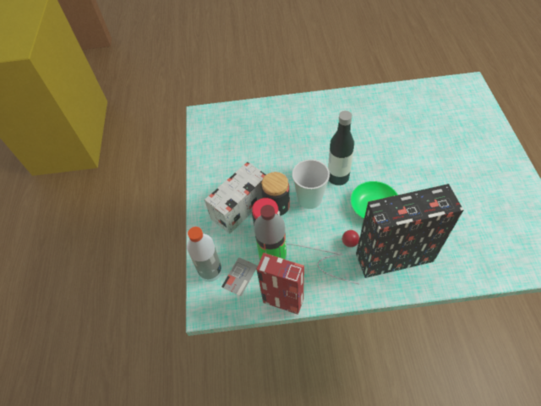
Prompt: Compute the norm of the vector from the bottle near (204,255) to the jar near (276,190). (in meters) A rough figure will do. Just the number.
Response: 0.24

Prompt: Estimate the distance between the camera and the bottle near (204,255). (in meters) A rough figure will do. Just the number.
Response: 0.92

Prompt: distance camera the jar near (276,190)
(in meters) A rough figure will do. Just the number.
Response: 1.03

